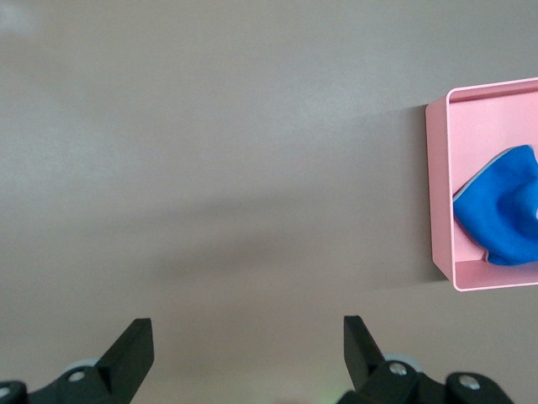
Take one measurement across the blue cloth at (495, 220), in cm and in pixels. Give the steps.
True size: about 19.3 cm
Edge pixels: (495, 157), (495, 263)
Size in pixels = 263 - 157 = 106 px
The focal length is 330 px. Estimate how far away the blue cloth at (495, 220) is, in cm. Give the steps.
Depth = focal length * true size / size in pixels = 330 * 19.3 / 106 = 60.1 cm
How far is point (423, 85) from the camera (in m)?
0.575
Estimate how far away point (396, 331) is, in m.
0.657
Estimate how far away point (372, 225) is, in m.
0.622
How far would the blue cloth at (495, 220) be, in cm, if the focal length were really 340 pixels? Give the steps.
Depth = focal length * true size / size in pixels = 340 * 19.3 / 106 = 61.9 cm
